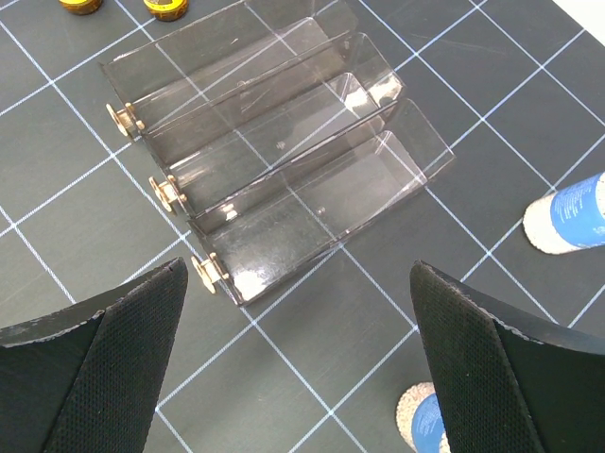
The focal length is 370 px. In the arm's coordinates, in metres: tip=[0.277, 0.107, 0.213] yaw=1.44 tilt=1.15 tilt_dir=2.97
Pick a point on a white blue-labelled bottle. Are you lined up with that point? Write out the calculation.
White blue-labelled bottle: pixel (563, 222)
Going straight down, the gripper lands at: (280, 303)
Gap right in the picture: about 0.248 m
Gap up in the picture: about 0.069 m
Picture right, in the arm's axes = (cos(yaw), sin(yaw)) = (cos(1.44), sin(1.44)) = (0.130, 0.991)
Picture up, in the arm's axes = (-sin(yaw), cos(yaw)) = (-0.991, 0.130)
Move = gap right * picture right + gap up * picture up = 0.248 * (0.130, 0.991) + 0.069 * (-0.991, 0.130) = (-0.036, 0.255) m
Goal = tip + move = (0.277, 0.107) + (-0.036, 0.255) = (0.241, 0.362) m
Distance to move = sqrt((-0.036)^2 + 0.255^2) = 0.258 m
Lined up (within 0.02 m)? 0.258 >= 0.02, so no
